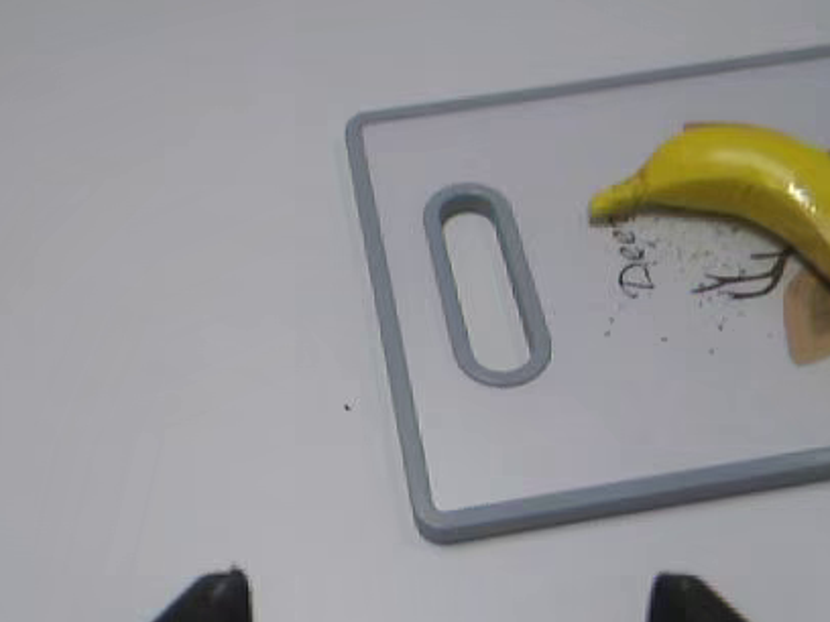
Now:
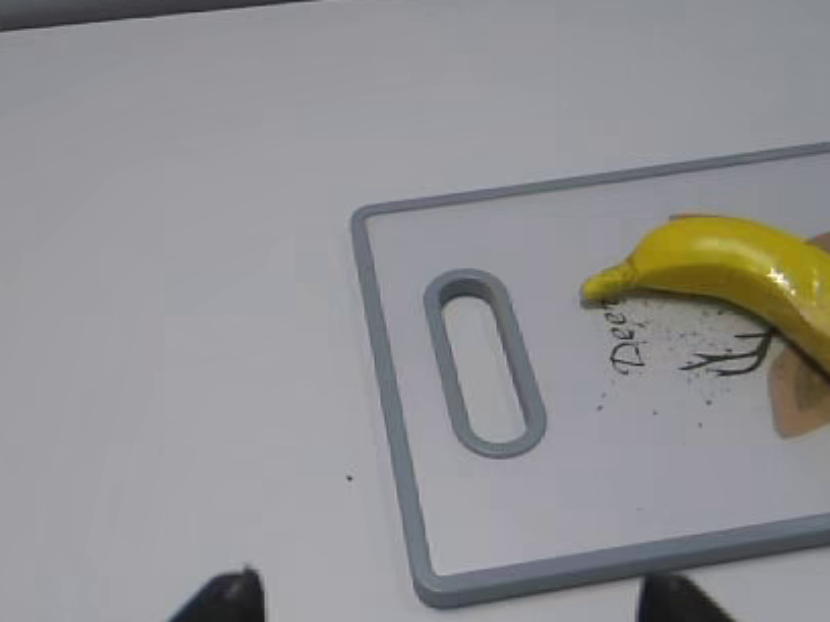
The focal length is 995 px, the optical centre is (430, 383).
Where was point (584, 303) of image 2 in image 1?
[592, 221]
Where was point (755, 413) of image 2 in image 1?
[769, 339]
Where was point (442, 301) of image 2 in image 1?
[443, 218]
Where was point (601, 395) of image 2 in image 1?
[608, 319]
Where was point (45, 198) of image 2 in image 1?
[20, 103]
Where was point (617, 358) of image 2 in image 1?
[626, 280]
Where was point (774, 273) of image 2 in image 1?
[792, 188]
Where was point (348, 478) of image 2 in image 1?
[346, 408]
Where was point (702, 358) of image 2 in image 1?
[715, 280]
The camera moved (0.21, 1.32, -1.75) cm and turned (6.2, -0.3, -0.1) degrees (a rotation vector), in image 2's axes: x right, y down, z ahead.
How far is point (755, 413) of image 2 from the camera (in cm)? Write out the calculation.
In image 1: (769, 339)
Lens distortion: small
Without the rotation = (769, 339) rotated by (-6.2, 0.3, 0.1) degrees = (775, 447)
Disparity in y = 447 − 413 = 34 px
Pixels from centre = 447 − 383 = 64 px
Depth = (focal length × move down − pixels from centre × move ahead) / disparity = (995 × 1.32 − 64 × (-1.75)) / 34 = (1313.4 − (-112)) / 34 = 1425.4 / 34 = 41.9 cm
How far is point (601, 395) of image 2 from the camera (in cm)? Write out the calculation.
In image 1: (608, 319)
Lens distortion: small
Without the rotation = (608, 319) rotated by (-6.2, 0.3, 0.1) degrees = (613, 427)
Disparity in y = 427 − 395 = 32 px
Pixels from centre = 427 − 383 = 44 px
Depth = (focal length × move down − pixels from centre × move ahead) / disparity = (995 × 1.32 − 44 × (-1.75)) / 32 = (1313.4 − (-77)) / 32 = 1390.4 / 32 = 43.5 cm
